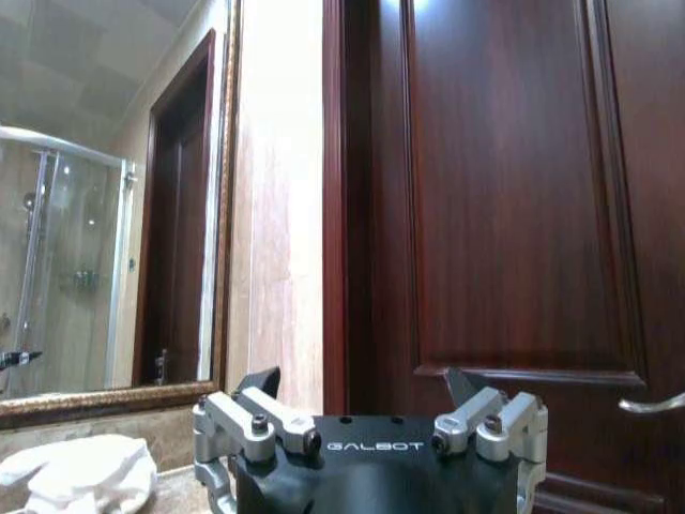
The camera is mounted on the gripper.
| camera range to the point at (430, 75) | 87.3 cm |
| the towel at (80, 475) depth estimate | 64.7 cm |
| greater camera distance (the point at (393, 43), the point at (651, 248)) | The point at (393, 43) |
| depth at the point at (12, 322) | 84.8 cm |
